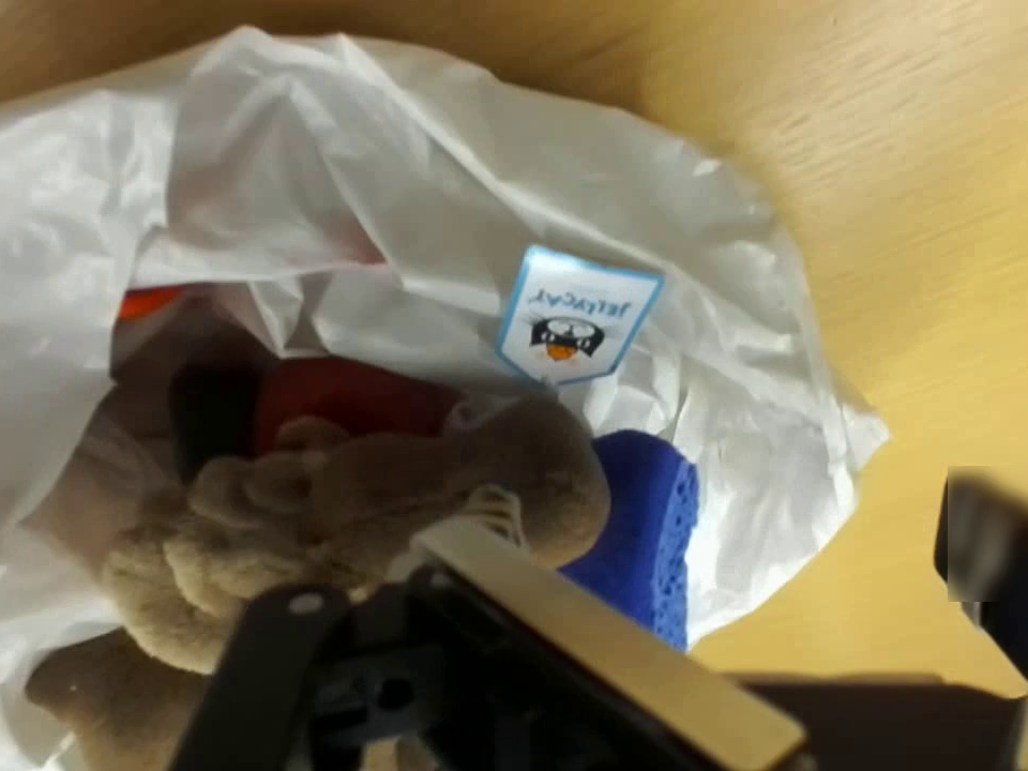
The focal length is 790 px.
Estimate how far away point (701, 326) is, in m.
0.192
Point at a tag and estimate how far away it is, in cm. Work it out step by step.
Position in the image: (580, 317)
Edges: (508, 305), (635, 337)
Size in the image = sqrt((635 - 508)^2 + (337 - 305)^2) = 131 px
Physical size ≈ 3.3 cm
Depth = focal length * physical size / size in the image = 790 * 3.3 / 131 = 19.9 cm
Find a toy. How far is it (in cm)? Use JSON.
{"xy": [377, 498], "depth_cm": 18.6}
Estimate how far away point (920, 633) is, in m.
0.575
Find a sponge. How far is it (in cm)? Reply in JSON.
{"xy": [635, 514], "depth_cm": 20.5}
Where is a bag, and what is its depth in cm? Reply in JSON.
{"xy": [1, 267], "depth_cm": 15.5}
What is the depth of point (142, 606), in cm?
18.0
